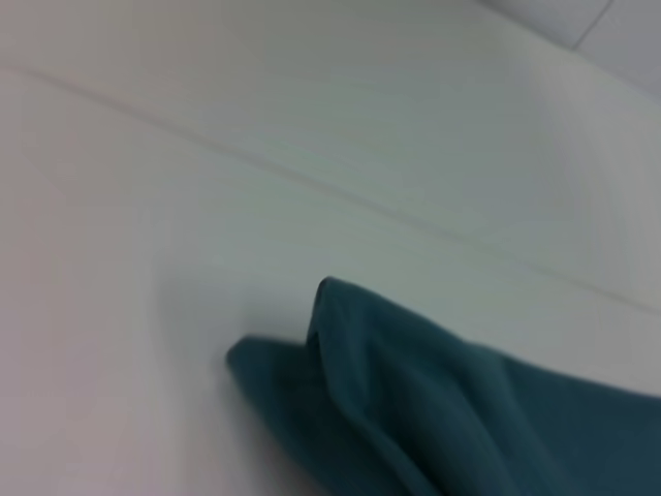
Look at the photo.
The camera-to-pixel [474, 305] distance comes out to 36.8 centimetres.
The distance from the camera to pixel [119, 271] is 26.1 centimetres.
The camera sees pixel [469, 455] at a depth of 26.4 centimetres.
